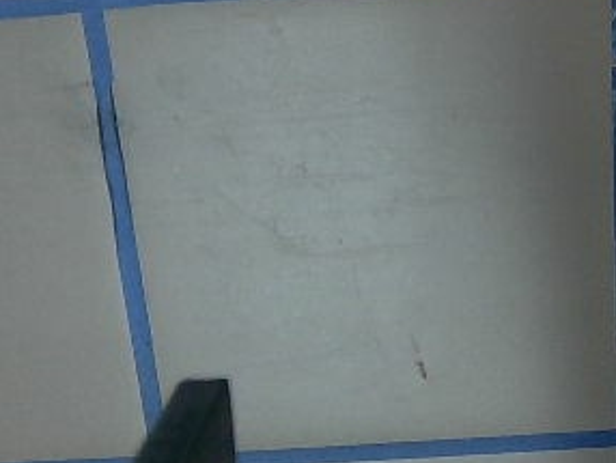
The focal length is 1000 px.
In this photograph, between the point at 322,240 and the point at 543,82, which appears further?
the point at 322,240

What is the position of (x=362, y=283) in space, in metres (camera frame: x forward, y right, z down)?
(0.473, 0.026, 0.024)

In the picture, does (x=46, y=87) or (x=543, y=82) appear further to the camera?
(x=46, y=87)

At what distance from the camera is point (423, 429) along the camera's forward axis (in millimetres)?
487

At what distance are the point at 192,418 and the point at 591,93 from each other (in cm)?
34.5

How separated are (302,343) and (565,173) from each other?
0.149 meters

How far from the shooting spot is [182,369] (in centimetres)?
49.6

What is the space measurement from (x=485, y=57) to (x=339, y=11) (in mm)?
69

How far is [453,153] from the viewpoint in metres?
0.452

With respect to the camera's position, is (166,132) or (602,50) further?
(166,132)

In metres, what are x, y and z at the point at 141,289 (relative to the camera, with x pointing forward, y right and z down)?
(0.489, -0.077, 0.027)

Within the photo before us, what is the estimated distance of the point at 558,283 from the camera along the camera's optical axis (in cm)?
46.0

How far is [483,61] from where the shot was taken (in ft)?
1.442

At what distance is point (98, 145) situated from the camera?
1.555 ft

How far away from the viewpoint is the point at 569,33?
431 mm

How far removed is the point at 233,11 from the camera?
45.0 cm

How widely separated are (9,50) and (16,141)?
0.135 feet

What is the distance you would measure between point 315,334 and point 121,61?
155 mm

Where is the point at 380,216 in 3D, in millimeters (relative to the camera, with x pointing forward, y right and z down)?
(464, 34, -7)

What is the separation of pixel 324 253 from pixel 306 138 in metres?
0.055

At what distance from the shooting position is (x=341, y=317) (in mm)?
479
